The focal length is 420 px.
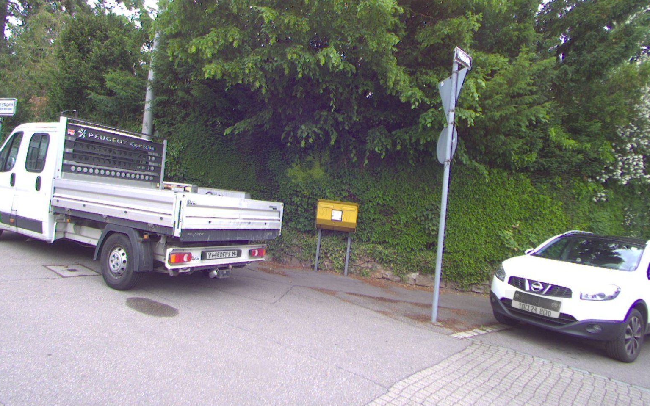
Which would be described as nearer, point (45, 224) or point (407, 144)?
point (45, 224)

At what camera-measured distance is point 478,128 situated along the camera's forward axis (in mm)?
7976

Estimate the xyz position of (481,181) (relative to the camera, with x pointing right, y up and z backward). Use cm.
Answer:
(329, 44, -910)

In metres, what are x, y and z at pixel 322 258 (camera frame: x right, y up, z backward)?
(-0.07, -1.16, -9.16)

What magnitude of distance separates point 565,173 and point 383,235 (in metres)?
4.37

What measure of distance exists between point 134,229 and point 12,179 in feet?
11.1

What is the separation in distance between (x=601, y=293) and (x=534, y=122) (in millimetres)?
4583

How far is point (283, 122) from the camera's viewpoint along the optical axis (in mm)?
8402

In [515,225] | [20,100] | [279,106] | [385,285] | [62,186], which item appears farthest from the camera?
[20,100]

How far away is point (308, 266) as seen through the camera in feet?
30.2

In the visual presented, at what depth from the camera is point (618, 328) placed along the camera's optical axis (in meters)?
5.48

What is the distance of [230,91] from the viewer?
27.6ft

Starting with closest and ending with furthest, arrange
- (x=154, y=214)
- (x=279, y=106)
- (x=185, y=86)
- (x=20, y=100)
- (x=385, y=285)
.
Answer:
(x=154, y=214) → (x=279, y=106) → (x=385, y=285) → (x=185, y=86) → (x=20, y=100)

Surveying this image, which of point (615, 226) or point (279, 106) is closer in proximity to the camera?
point (279, 106)

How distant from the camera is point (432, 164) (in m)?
9.10

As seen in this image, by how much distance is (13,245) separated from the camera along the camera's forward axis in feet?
23.7

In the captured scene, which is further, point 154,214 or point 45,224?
point 45,224

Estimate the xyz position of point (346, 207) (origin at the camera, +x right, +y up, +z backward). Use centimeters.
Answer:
(42, -8, -867)

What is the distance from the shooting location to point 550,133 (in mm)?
8924

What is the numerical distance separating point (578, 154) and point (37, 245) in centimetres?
1117

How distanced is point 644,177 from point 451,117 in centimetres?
729

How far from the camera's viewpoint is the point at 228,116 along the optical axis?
900 cm

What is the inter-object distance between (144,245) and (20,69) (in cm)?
1094
